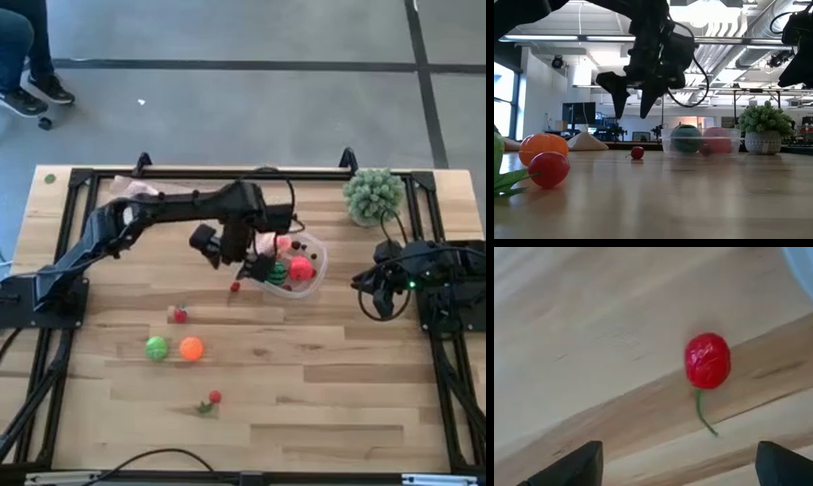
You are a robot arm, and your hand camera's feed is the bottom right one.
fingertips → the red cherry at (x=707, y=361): 5.4 cm.
